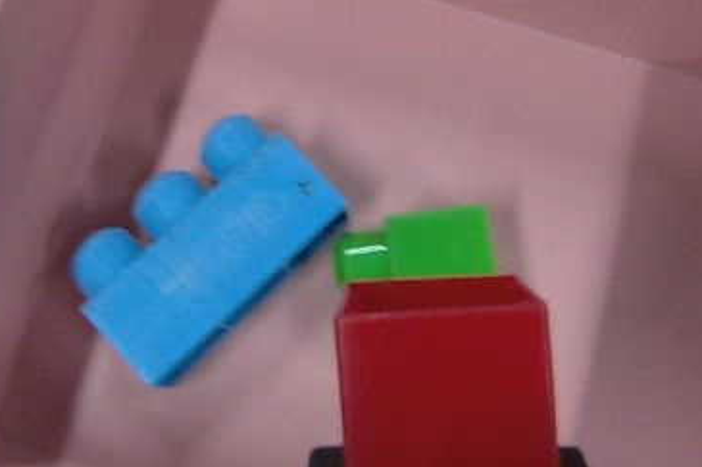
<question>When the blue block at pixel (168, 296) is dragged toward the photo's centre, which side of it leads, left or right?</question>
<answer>right</answer>
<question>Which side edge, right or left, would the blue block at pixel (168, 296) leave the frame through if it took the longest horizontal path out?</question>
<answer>right</answer>
